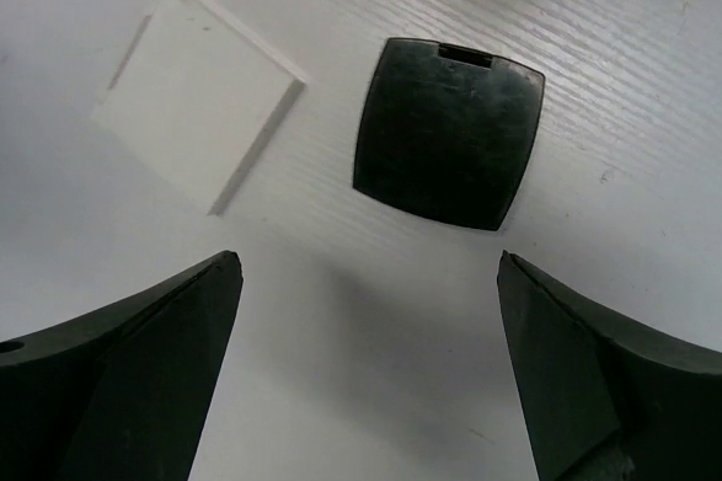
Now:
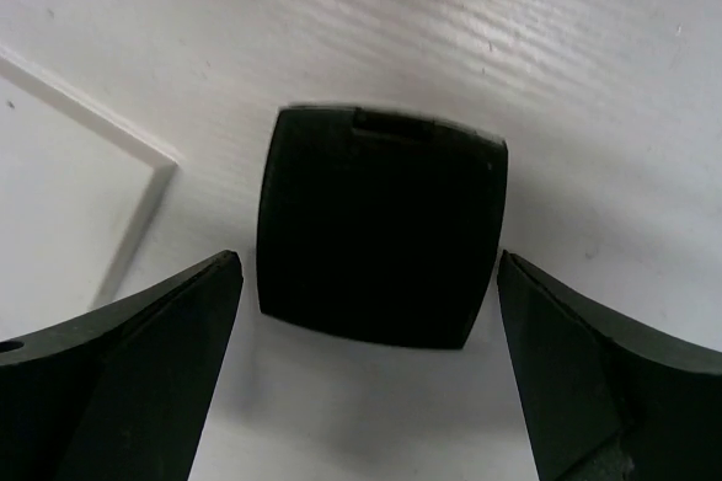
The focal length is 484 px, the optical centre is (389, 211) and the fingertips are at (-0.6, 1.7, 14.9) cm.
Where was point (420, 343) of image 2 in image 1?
[465, 222]
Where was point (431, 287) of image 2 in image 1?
[478, 177]
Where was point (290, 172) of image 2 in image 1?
[389, 82]
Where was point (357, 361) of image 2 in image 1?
[420, 229]
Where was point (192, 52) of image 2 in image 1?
[329, 3]
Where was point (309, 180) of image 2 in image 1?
[401, 89]
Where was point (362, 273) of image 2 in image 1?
[429, 163]
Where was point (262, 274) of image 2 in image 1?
[358, 162]
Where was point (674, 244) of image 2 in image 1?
[676, 175]
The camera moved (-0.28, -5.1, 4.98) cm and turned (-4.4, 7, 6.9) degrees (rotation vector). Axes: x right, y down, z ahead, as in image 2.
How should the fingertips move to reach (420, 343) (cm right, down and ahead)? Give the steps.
Match in image 1: (465, 222)
Lens distortion: small
Without the rotation = (465, 222) rotated by (4.4, -7, -6.9) degrees = (404, 179)
Shift in y = 179 - 343 = -164 px
Pixels from centre = 179 - 211 = -32 px
Depth = (focal length * move down - pixels from centre * move ahead) / shift = (484 * (-5.1) - (-32) * 4.98) / (-164) = (-2468.4 - (-159.36)) / (-164) = -2309.04 / (-164) = 14.1 cm
Right of the camera = (x - centre x) * depth / focal length = (420 - 389) * 14.1 / 484 = 0.9 cm
Down from the camera = (y - centre y) * depth / focal length = (343 - 211) * 14.1 / 484 = 3.8 cm
From the fingertips = (right, down, depth) - fingertips = (0.9, 3.8, 14.1) - (-0.6, 1.7, 14.9) = (1.5, 2.1, -0.8) cm
Between the fingers? yes
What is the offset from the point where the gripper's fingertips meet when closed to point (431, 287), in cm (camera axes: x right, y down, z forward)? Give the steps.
Match in image 1: (478, 177)
Lens distortion: small
Without the rotation = (478, 177) rotated by (4.4, -7, -6.9) degrees = (412, 133)
Shift in y = 133 - 287 = -154 px
Pixels from centre = 133 - 211 = -78 px
Depth = (focal length * move down - pixels from centre * move ahead) / shift = (484 * (-5.1) - (-78) * 4.98) / (-154) = (-2468.4 - (-388.44)) / (-154) = -2079.96 / (-154) = 13.5 cm
Right of the camera = (x - centre x) * depth / focal length = (431 - 389) * 13.5 / 484 = 1.2 cm
Down from the camera = (y - centre y) * depth / focal length = (287 - 211) * 13.5 / 484 = 2.1 cm
From the fingertips = (right, down, depth) - fingertips = (1.2, 2.1, 13.5) - (-0.6, 1.7, 14.9) = (1.8, 0.4, -1.4) cm
Between the fingers? yes
